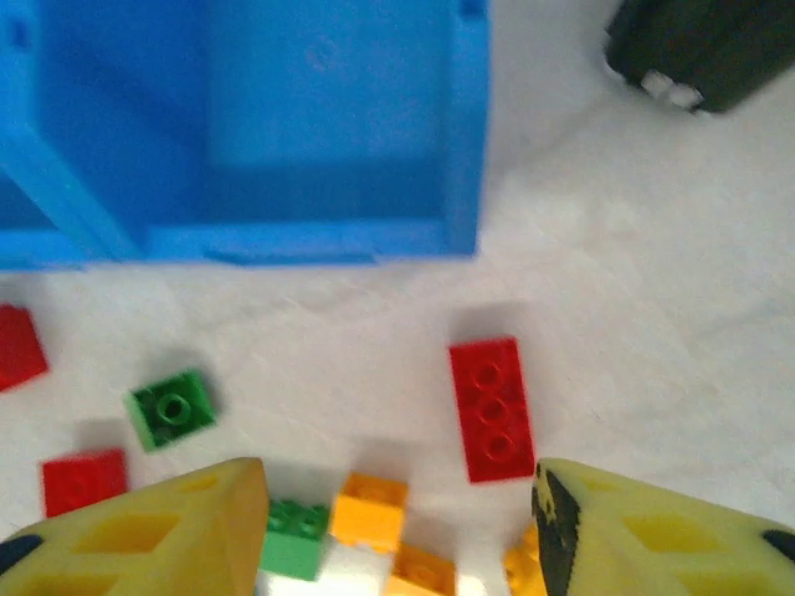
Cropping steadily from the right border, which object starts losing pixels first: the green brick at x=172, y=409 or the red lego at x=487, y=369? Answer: the red lego
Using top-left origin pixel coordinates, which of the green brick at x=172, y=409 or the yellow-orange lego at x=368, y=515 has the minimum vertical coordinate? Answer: the green brick
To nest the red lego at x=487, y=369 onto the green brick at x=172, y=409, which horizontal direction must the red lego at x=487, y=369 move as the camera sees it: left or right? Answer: left
